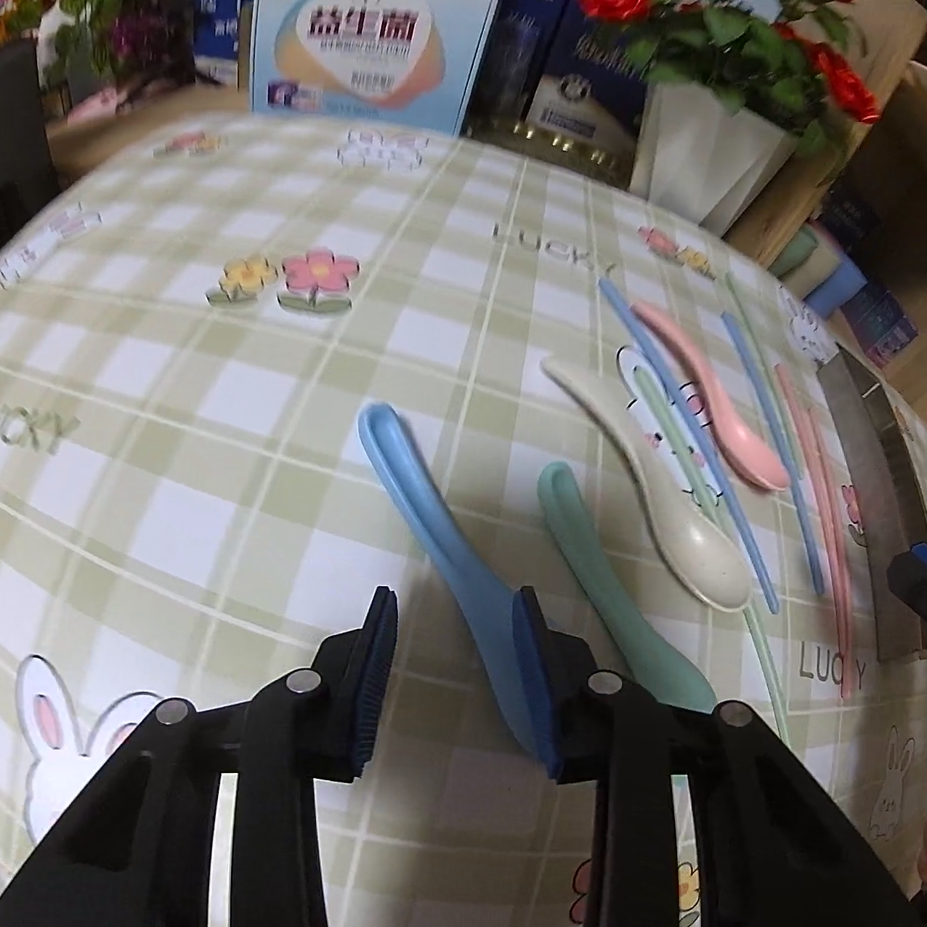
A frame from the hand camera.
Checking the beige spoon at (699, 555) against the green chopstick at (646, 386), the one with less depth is the beige spoon.
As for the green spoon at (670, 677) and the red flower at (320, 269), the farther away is the red flower.
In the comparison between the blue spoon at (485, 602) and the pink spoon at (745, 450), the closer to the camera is the blue spoon.
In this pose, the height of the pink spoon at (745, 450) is 2 cm.
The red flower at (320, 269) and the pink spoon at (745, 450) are 25 cm apart.
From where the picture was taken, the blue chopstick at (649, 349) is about 24 cm away.
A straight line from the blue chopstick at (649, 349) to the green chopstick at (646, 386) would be 3 cm long.
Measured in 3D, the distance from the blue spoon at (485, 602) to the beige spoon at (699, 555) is 11 cm.
